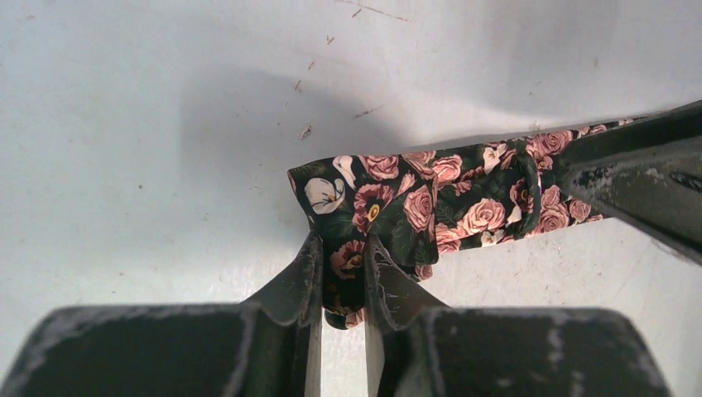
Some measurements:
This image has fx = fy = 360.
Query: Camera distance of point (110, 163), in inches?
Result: Roughly 5.5 in from the viewpoint.
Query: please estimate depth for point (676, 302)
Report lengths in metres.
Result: Depth: 0.339 m.
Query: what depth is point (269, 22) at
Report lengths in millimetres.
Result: About 155 mm.
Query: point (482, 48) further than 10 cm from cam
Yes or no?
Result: yes
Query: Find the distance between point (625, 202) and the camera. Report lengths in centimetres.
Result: 13.9 cm or so.
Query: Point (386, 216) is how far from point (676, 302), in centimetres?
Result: roughly 36.7 cm
